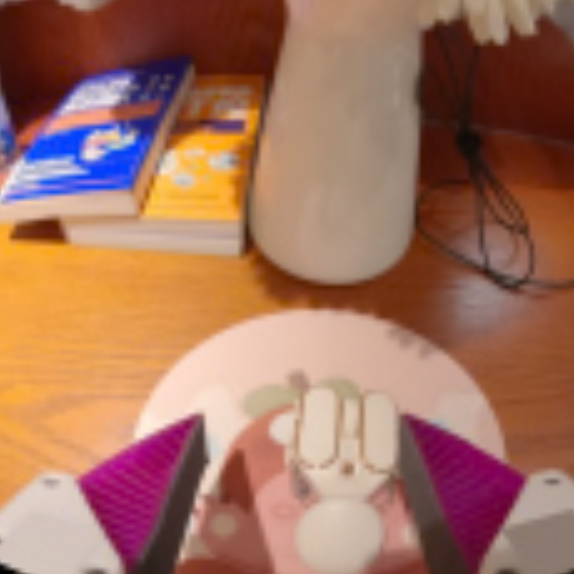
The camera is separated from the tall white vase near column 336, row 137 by 23.6 centimetres.
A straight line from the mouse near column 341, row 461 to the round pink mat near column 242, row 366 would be 9.5 centimetres long.
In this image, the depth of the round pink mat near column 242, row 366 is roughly 27.7 centimetres.
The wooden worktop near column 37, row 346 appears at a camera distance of 28.1 centimetres.
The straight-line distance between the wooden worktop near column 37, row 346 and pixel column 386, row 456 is 24.7 centimetres.
